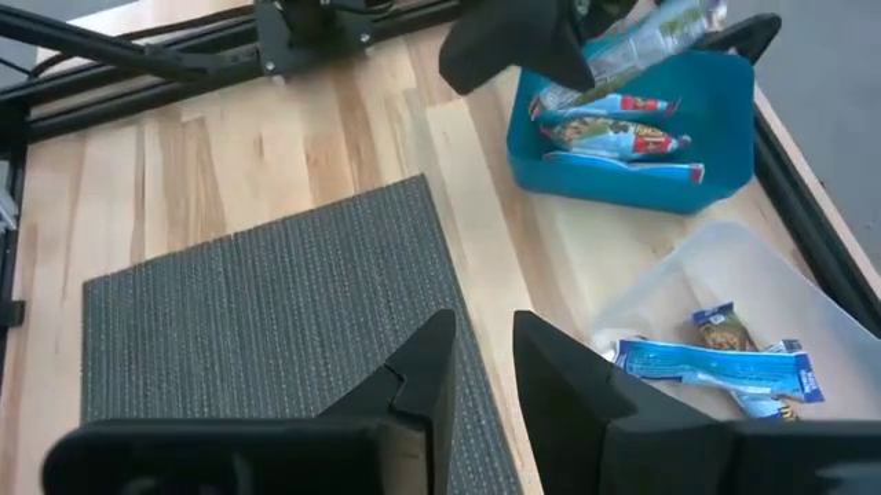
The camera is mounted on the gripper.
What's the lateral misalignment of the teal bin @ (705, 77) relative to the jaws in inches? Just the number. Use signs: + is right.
8.5
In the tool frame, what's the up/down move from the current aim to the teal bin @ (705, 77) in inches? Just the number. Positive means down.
-2.4
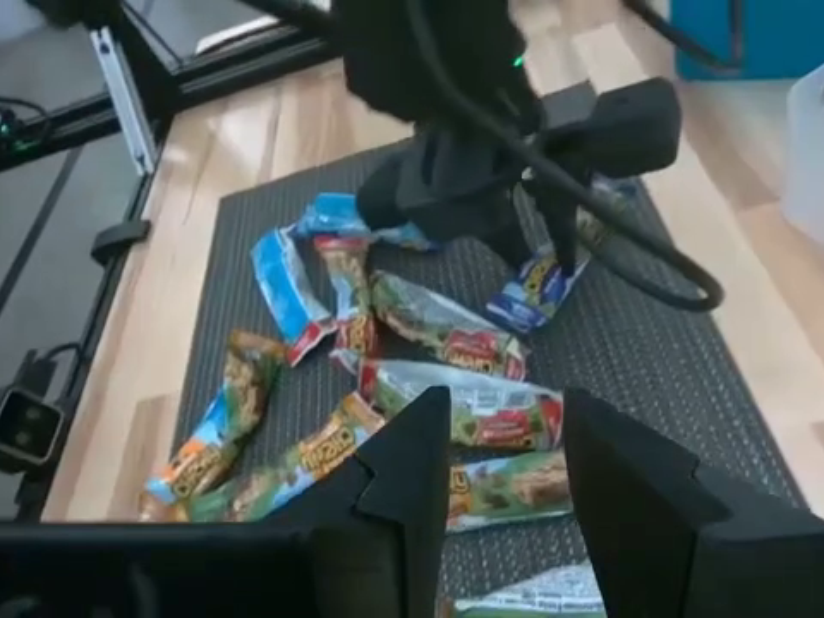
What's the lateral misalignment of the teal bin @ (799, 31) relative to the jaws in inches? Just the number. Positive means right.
9.1
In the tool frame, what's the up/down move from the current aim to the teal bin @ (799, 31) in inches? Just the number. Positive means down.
-4.1
